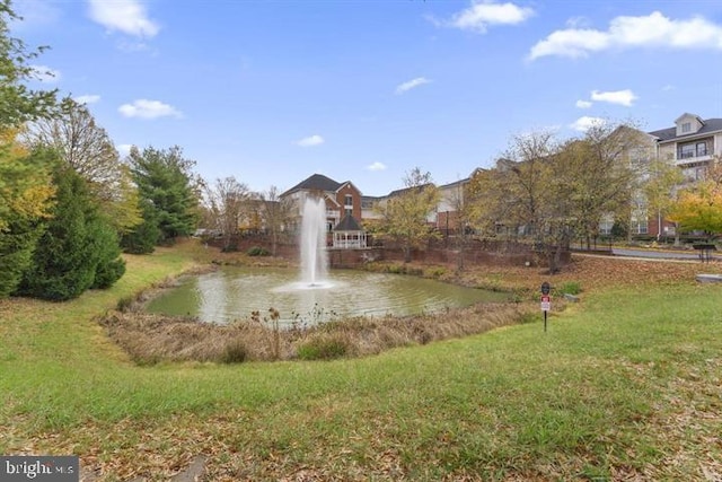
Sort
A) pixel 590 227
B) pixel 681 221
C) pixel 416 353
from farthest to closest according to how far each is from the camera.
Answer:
1. pixel 681 221
2. pixel 590 227
3. pixel 416 353

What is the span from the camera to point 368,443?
3.70 m

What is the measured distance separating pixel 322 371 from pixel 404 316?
274 inches

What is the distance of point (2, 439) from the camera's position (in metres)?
3.85

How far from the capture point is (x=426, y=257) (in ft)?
107

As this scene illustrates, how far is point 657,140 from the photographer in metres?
38.2

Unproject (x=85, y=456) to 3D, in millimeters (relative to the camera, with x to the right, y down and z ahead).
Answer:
(-2654, 2073, 3596)

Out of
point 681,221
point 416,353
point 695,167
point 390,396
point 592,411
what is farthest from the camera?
point 695,167

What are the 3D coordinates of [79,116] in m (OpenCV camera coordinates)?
(-19.08, -8.41, 25.33)

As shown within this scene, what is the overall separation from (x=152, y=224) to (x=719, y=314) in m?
40.2

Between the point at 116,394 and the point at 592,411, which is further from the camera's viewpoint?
the point at 116,394

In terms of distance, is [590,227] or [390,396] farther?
[590,227]

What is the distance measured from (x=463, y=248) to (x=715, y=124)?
30251 mm

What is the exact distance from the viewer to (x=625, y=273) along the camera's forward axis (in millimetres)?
17844

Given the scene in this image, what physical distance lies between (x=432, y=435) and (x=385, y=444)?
19.2 inches

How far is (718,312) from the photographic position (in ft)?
29.8

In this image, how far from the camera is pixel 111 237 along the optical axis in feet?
60.2

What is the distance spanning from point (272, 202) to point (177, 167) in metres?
13.4

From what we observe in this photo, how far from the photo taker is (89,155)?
25.8 metres

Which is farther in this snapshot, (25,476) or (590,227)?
(590,227)

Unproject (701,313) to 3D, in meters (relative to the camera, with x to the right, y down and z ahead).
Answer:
(8.28, 1.76, 9.10)

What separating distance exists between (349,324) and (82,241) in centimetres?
1153

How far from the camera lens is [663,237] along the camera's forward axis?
111 ft
